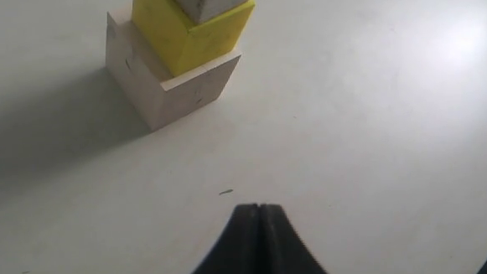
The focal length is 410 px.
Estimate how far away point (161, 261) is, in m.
0.334
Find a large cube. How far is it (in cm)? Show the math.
Pixel: (184, 45)
Endpoints: (133, 7), (235, 45)
Size in pixels = sqrt((235 - 133)**2 + (45 - 7)**2) = 109 px
Real size ~ 8.2 cm
Depth = focal length * real size / size in pixels = 410 * 8.2 / 109 = 30.8 cm
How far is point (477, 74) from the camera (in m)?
0.572
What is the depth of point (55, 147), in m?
0.345
